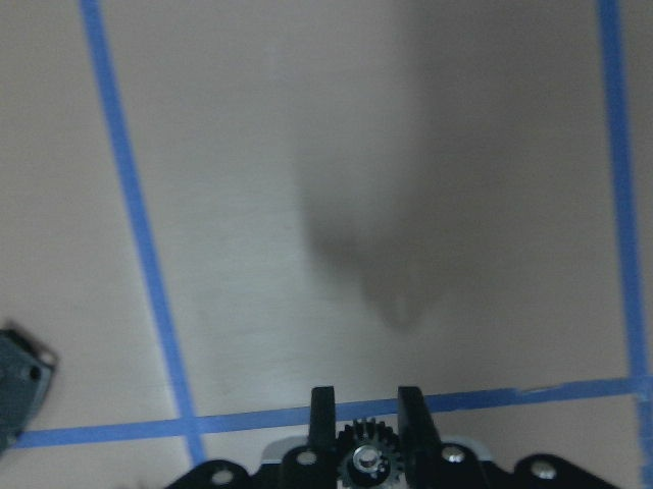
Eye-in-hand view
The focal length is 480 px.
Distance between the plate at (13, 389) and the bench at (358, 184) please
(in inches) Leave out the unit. 8.7
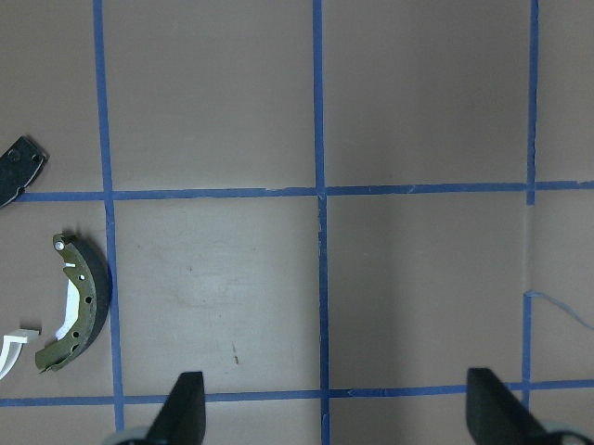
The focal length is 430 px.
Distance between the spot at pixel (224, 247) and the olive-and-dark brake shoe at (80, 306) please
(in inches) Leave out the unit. 6.5
